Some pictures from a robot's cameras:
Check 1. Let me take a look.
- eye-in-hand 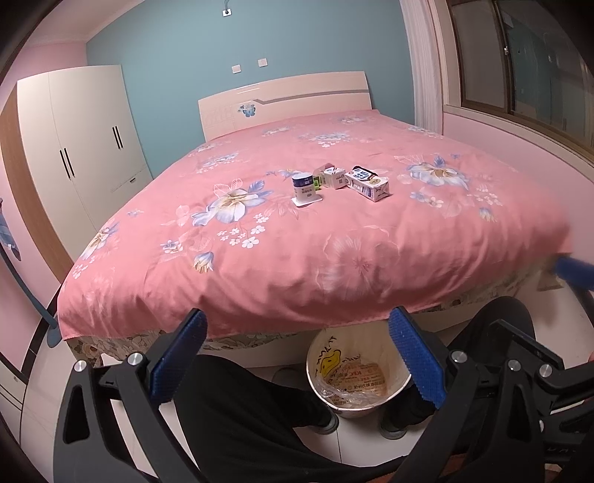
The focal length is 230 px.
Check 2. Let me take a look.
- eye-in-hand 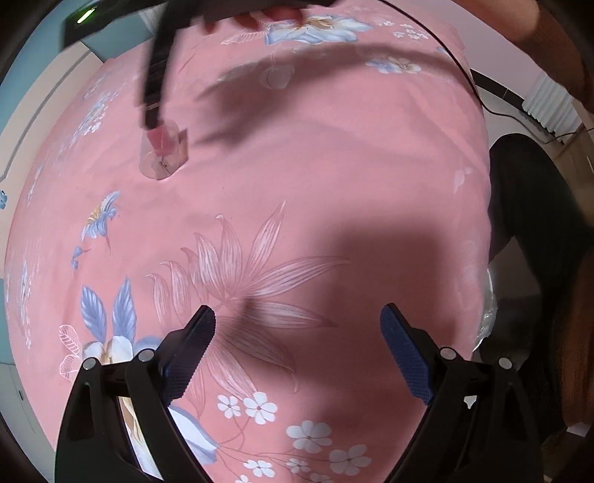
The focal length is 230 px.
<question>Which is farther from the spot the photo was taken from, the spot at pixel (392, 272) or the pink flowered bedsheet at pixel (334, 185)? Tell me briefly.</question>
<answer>The pink flowered bedsheet at pixel (334, 185), by depth.</answer>
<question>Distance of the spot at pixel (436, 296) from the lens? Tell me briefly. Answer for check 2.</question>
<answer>The spot at pixel (436, 296) sits about 12.9 cm away.</answer>
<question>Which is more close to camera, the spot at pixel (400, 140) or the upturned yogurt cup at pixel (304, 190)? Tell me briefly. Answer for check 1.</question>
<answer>The upturned yogurt cup at pixel (304, 190) is closest.</answer>
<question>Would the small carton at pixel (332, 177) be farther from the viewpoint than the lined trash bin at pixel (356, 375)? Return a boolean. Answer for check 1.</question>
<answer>false</answer>
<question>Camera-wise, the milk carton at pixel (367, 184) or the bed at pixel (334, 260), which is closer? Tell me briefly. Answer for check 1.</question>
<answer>The bed, it seems.</answer>
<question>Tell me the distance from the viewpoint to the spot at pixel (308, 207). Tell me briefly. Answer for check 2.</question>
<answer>It's about 16.0 cm away.</answer>
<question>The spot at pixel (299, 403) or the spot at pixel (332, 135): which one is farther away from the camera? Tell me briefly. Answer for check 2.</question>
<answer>The more distant is the spot at pixel (332, 135).</answer>
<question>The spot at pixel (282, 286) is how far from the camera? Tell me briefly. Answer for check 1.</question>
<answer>Estimated at 37.4 cm.</answer>
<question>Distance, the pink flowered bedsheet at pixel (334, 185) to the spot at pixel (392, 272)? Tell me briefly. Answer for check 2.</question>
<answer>About 7.4 cm, straight-line.</answer>
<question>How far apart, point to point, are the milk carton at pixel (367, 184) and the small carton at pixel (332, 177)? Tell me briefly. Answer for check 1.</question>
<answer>It's about 10.0 cm.</answer>
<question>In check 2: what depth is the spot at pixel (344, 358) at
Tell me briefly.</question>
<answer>Looks like 12.6 cm.</answer>
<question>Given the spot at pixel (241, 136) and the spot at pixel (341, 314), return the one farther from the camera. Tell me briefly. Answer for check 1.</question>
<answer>Looks like the spot at pixel (241, 136).</answer>
